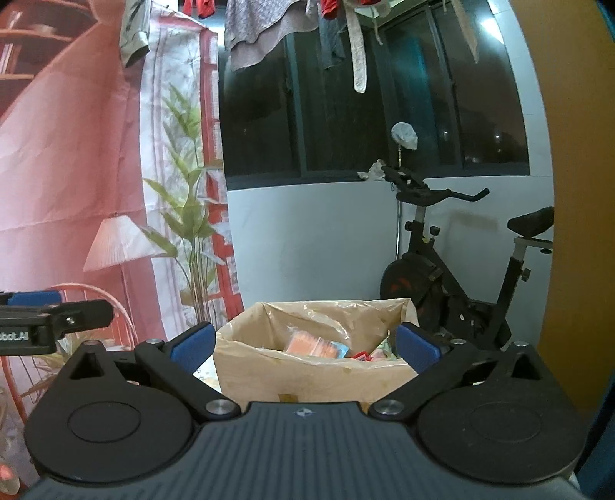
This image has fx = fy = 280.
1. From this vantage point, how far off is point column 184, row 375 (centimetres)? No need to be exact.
7 cm or so.
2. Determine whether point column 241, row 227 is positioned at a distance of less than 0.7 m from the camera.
no
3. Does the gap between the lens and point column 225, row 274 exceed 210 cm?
no
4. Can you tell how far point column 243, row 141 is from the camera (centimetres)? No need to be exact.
It's roughly 149 cm from the lens.
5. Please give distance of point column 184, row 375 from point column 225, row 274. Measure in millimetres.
999 mm
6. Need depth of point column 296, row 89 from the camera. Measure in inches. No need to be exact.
60 in from the camera.
